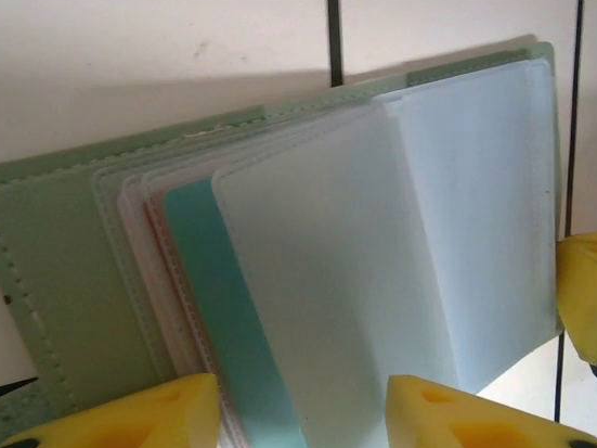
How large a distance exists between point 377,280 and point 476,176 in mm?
44

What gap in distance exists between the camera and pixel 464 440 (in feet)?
0.228

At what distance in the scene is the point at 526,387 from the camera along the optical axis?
160 mm

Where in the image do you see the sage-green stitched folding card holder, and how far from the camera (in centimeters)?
[50,268], 8.1 centimeters

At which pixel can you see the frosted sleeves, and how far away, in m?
(386,302), 0.114 m

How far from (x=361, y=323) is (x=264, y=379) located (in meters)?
0.029

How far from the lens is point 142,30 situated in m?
0.085

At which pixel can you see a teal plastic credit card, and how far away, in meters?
(223, 322), 0.093 meters

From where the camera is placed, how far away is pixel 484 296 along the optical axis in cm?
13.4

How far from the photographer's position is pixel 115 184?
8.3 cm

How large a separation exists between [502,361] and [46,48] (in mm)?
155

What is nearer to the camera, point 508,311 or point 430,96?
point 430,96

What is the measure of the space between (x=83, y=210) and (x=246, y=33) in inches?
2.00

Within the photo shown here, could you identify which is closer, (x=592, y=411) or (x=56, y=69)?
(x=56, y=69)

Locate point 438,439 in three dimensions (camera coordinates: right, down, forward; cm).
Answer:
(2.1, 3.3, 6.4)

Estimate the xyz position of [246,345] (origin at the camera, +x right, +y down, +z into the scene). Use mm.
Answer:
(-12, 28, 96)

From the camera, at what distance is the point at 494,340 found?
0.459 feet

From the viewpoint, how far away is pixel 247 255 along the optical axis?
94 millimetres

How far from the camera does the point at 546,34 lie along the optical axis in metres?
0.140

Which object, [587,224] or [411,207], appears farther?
[587,224]
